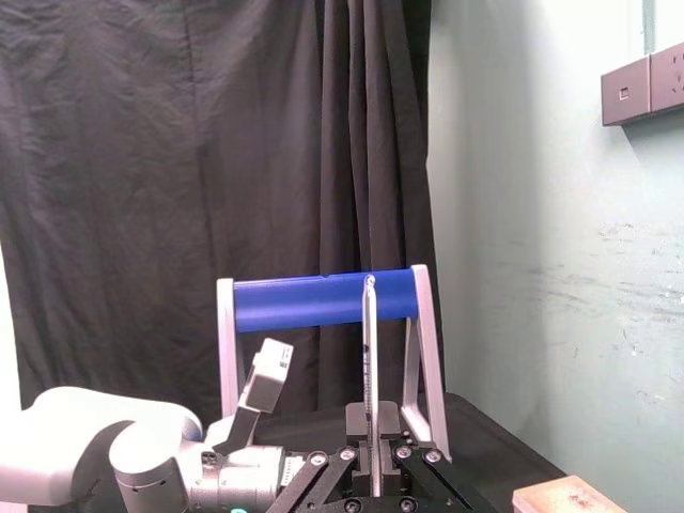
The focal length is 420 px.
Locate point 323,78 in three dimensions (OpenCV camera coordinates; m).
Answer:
(-0.061, -0.493, 1.118)

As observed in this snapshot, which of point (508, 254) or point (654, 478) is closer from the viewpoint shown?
point (654, 478)

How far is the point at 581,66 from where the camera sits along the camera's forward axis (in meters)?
0.794

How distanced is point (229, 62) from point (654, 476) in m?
1.370

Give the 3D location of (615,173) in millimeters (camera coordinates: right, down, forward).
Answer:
(481, -161, 747)

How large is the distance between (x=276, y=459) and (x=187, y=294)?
3.220 feet

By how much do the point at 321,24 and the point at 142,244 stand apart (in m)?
0.820

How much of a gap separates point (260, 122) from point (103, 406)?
0.962 metres

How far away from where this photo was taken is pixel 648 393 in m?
0.722

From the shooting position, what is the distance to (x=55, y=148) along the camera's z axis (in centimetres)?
126.6

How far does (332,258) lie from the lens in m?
1.116

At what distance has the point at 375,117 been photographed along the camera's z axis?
0.943 metres

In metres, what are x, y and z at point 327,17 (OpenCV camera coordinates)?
(-0.049, -0.644, 1.094)

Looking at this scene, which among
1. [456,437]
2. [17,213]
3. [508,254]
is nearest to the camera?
[456,437]

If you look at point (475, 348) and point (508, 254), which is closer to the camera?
point (508, 254)

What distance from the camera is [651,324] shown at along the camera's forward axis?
704mm

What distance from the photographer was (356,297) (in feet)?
1.946

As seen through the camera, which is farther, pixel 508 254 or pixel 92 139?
pixel 92 139

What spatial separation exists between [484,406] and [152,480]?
109.0cm

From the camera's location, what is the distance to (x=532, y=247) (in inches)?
38.39

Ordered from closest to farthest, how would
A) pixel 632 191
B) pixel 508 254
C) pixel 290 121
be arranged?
pixel 632 191
pixel 508 254
pixel 290 121

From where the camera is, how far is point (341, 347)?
1.122 metres

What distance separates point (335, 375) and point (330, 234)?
37.7 centimetres
